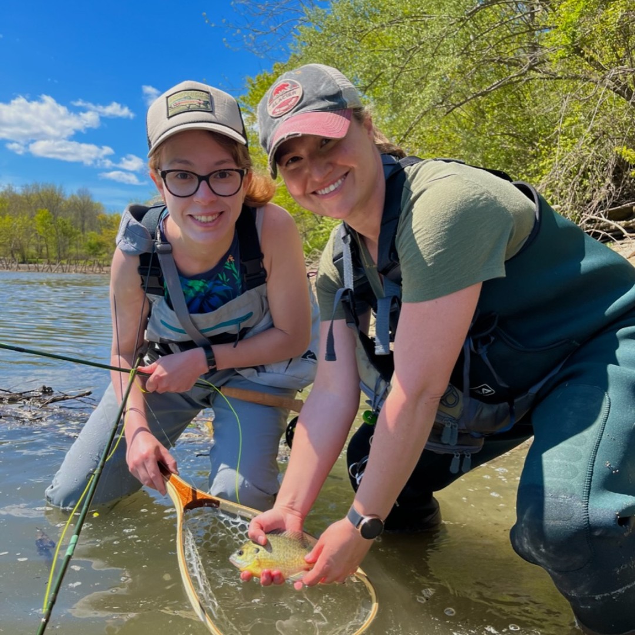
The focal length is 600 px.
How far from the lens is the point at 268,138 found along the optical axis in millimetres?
1975

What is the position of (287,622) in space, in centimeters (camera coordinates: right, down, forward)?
(-10, 104, 204)

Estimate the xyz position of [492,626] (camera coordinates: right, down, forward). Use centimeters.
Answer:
(58, 103, 200)

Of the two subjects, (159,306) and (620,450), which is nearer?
(620,450)

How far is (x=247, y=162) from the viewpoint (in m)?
2.71

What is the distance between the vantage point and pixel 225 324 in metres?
2.91

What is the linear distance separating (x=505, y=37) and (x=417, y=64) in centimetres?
141

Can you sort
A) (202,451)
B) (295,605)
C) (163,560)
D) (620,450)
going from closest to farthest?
(620,450), (295,605), (163,560), (202,451)

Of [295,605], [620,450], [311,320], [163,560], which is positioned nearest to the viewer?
[620,450]

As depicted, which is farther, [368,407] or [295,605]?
[368,407]

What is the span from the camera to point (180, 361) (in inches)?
109

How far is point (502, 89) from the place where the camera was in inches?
408

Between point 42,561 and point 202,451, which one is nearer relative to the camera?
point 42,561

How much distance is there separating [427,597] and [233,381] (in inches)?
55.2

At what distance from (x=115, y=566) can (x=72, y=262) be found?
253 feet

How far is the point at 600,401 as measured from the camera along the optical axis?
179 centimetres

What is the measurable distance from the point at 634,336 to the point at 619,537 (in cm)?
63

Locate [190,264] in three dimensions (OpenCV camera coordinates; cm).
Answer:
(-60, -25, 283)

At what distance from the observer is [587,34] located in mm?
7254

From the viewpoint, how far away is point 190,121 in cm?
249

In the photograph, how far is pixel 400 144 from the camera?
1016 centimetres

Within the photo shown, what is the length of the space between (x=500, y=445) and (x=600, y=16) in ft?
21.4

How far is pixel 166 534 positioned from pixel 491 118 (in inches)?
388
